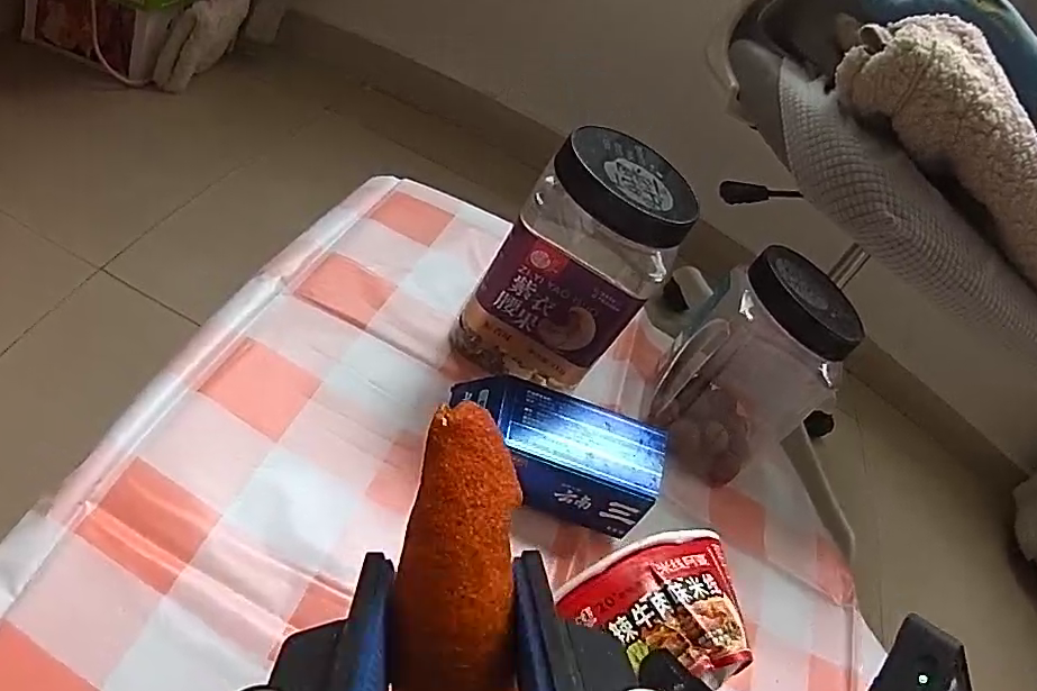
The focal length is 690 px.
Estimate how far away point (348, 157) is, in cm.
109.4
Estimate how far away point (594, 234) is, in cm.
38.6
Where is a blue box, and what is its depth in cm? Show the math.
Pixel: (589, 466)
Opposite edges: (530, 507), (572, 396)
Size in the image = sqrt((572 - 530)^2 + (507 - 396)^2) = 119 px
Actual size: about 7.2 cm
Distance from the camera = focal length * actual size / size in the image = 690 * 7.2 / 119 = 41.7 cm
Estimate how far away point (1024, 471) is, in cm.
129.8
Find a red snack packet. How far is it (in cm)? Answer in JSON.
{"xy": [664, 593], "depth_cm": 34.0}
